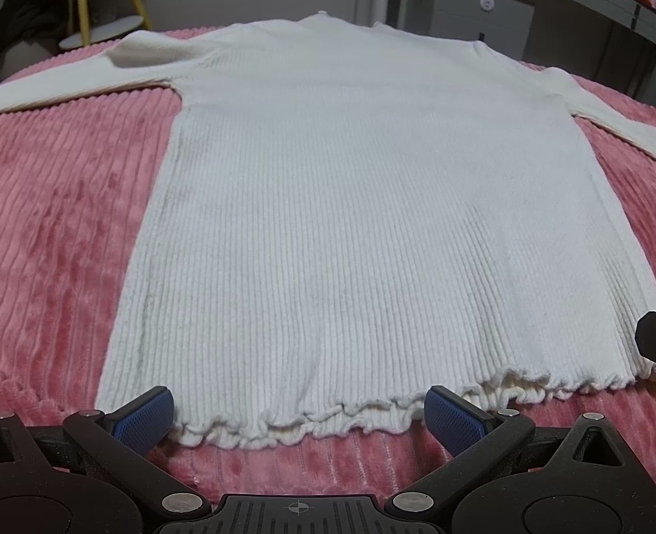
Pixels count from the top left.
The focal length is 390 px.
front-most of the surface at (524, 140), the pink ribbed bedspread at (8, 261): the pink ribbed bedspread at (8, 261)
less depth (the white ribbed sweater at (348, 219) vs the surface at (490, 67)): the white ribbed sweater at (348, 219)
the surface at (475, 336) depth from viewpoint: 185 mm
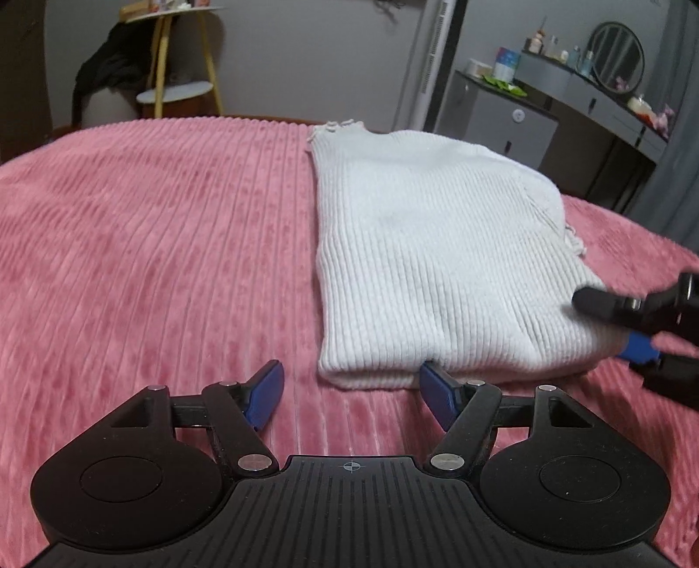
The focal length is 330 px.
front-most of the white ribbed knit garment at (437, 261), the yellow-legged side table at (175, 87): the white ribbed knit garment
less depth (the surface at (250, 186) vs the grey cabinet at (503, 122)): the surface at (250, 186)
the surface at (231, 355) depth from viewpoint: 164 mm
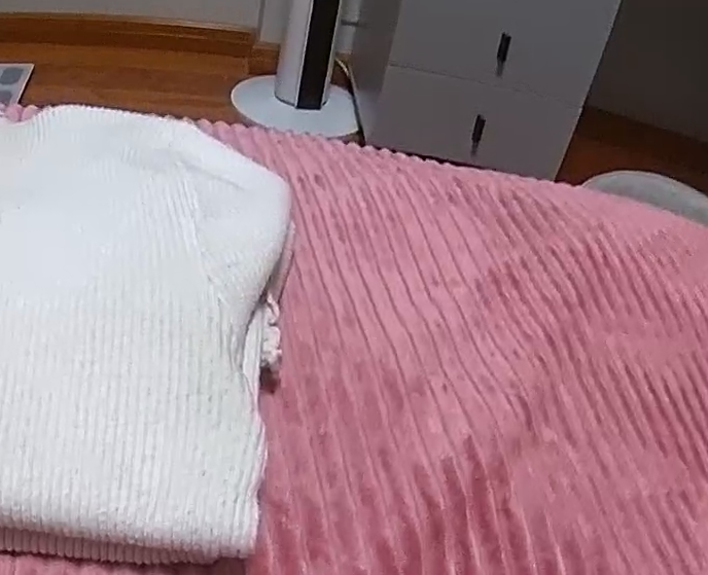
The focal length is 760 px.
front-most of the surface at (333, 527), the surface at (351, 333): the surface at (333, 527)
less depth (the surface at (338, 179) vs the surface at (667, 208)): the surface at (338, 179)
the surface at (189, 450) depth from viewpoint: 275 mm
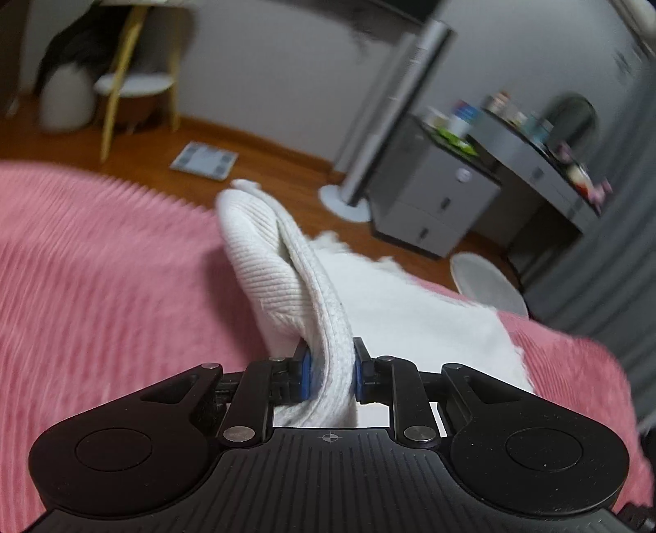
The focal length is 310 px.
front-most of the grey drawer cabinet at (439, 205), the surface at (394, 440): the surface at (394, 440)
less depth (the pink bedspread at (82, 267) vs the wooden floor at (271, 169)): the pink bedspread
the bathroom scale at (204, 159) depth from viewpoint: 1270 mm
